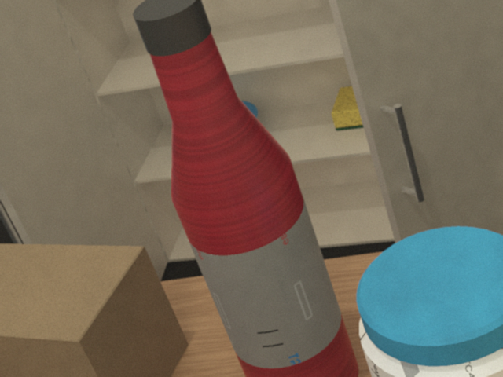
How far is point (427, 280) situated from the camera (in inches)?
16.09

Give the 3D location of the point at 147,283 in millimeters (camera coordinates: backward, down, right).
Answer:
(-563, 54, -59)

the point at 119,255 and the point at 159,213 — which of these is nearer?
the point at 119,255

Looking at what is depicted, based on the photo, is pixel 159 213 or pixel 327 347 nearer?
pixel 327 347

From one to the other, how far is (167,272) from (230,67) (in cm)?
48.3

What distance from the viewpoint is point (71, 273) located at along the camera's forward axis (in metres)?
0.559

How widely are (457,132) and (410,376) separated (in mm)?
1123

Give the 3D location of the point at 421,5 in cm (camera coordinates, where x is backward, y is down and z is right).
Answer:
(-135.7, -24.8, 23.1)

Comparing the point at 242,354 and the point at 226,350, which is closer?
the point at 242,354

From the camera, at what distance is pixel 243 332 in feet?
1.633

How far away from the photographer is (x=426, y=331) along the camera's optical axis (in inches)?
15.16

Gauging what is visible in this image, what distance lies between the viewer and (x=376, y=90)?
133.8 centimetres

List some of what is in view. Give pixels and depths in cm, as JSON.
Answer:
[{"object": "bottle", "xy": [243, 208], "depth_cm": 45.2}]

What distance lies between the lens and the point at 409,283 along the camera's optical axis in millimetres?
411

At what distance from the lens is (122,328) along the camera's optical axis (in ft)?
1.775

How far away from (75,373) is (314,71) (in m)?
1.458

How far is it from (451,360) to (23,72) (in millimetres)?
1311

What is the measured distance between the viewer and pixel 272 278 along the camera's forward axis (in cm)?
47.4
